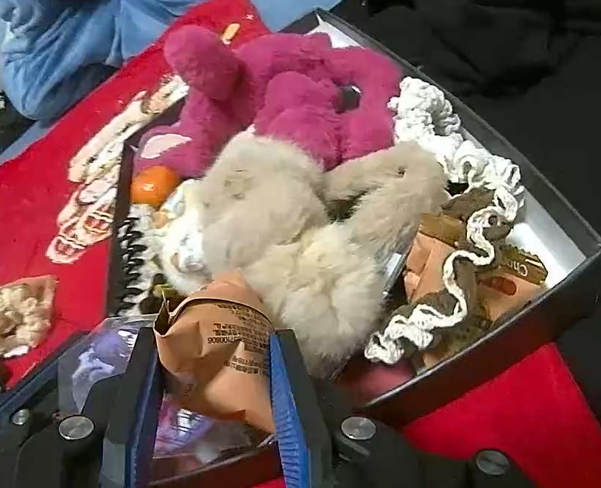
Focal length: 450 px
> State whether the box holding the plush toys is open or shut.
Open
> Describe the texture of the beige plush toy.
The beige plush toy has a soft, fluffy, fur-like texture.
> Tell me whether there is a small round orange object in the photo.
Yes, a small round orange object sits near the left side of the box.
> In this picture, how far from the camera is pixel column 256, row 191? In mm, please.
Close to 158 millimeters.
